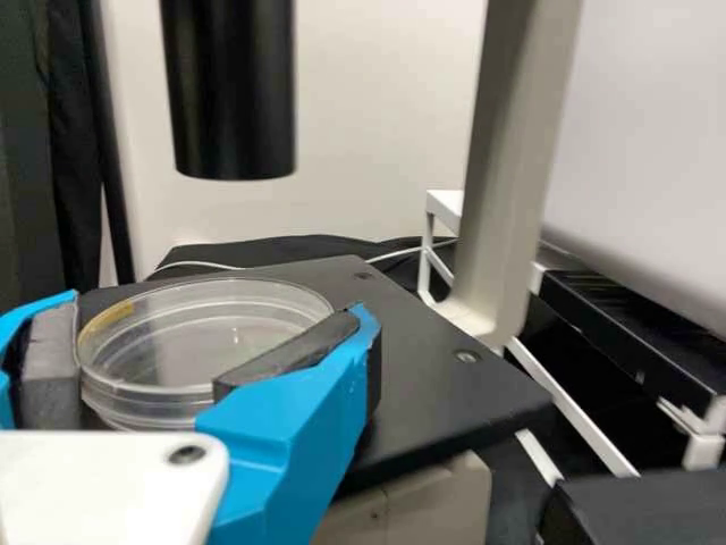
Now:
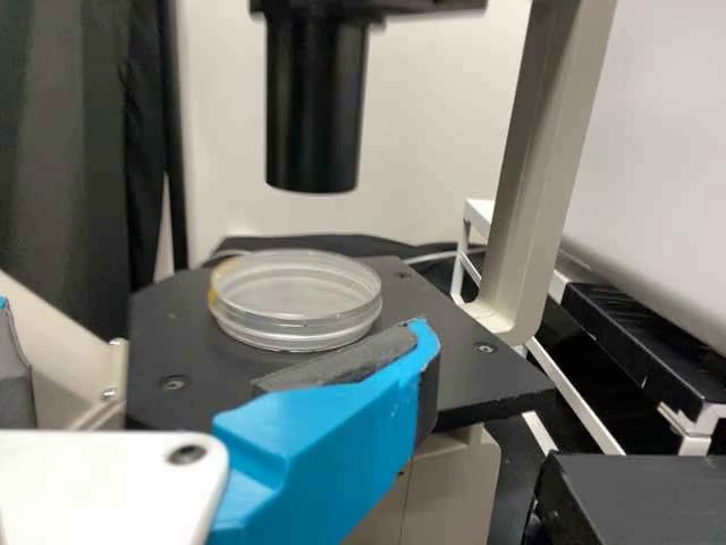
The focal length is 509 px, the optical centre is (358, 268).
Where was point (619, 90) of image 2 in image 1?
[586, 55]
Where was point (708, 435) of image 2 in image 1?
[719, 433]
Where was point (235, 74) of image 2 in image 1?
hidden
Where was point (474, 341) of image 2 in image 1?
[453, 348]
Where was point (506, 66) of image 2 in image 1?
[456, 51]
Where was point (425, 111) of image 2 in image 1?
[377, 102]
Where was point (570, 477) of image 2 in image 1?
[580, 510]
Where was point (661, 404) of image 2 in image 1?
[662, 400]
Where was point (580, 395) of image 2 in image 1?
[568, 394]
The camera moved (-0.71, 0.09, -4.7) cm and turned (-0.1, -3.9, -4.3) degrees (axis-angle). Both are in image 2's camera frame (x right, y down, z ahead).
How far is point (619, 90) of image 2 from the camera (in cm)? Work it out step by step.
Same point in image 1: (586, 55)
Lens distortion: small
With the camera's turn undone = (586, 55) rotated by (0.1, 3.9, 4.3) degrees = (645, 66)
Parallax in x = 645 - 619 = 26 px
Pixels from centre = 645 - 358 = 287 px
Depth = (focal length · move right - pixels from centre · move ahead) / parallax = (509 · (-0.71) - 287 · (-4.7)) / 26 = (-361.39 - (-1348.9)) / 26 = 987.51 / 26 = 38.0 cm
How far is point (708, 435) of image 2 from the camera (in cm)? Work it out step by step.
Same point in image 1: (719, 433)
Lens distortion: small
With the camera's turn undone = (719, 433) rotated by (0.1, 3.9, 4.3) degrees = (759, 470)
Parallax in x = 759 - 708 = 51 px
Pixels from centre = 759 - 358 = 401 px
Depth = (focal length · move right - pixels from centre · move ahead) / parallax = (509 · (-0.71) - 401 · (-4.7)) / 51 = (-361.39 - (-1884.7)) / 51 = 1523.31 / 51 = 29.9 cm
